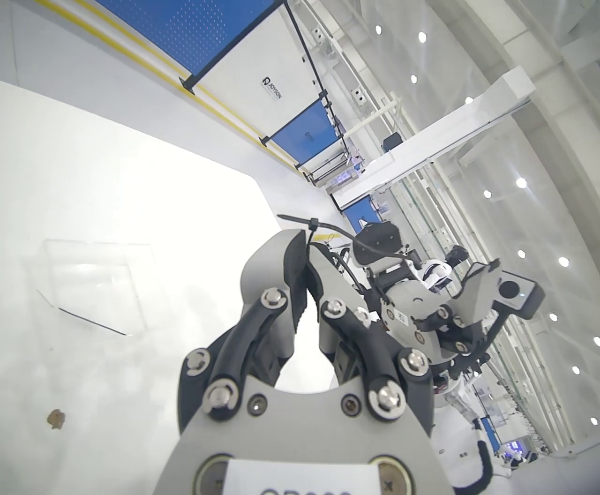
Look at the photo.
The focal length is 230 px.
Using depth, how far is the spot at (x=116, y=117) from the spot at (x=423, y=239) in feet? Tell me briefly.
It's about 18.9 feet.
Range to the spot at (x=429, y=110) in feet? Tell me briefly.
14.7 feet from the camera.
Next: the spot at (x=463, y=234) or the spot at (x=116, y=117), which is closer to the camera? Tell me briefly.
The nearer one is the spot at (x=116, y=117).
Say whether the spot at (x=439, y=80) is located less than 5 feet from the camera that shot this. Reply YES or NO.
NO
Tell me if the spot at (x=423, y=239) is farther away than the spot at (x=108, y=377). Reply YES or NO.
YES
Checking: how far is the spot at (x=263, y=105) from my camera right now in feet? Tell me briefly.
About 8.5 feet from the camera.
Taking depth into account, what's the distance between the spot at (x=108, y=377) and the spot at (x=463, y=234) in feet? Tell me briefly.
The distance is about 19.4 feet.
